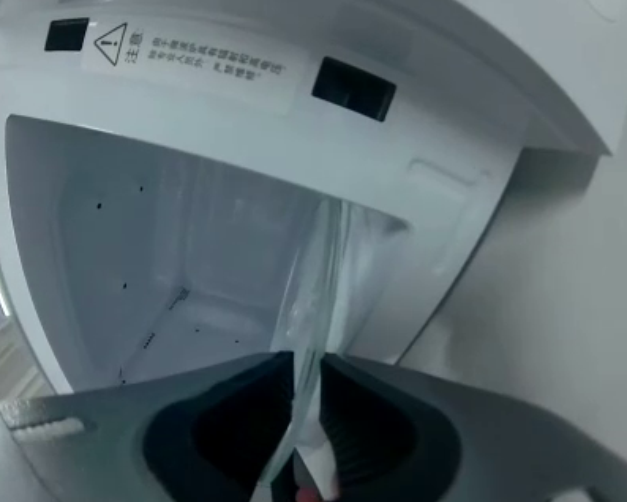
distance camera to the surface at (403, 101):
0.07m
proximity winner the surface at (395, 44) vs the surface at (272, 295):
the surface at (395, 44)
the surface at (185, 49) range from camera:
0.06m
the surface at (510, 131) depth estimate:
0.07m
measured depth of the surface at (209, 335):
0.34m
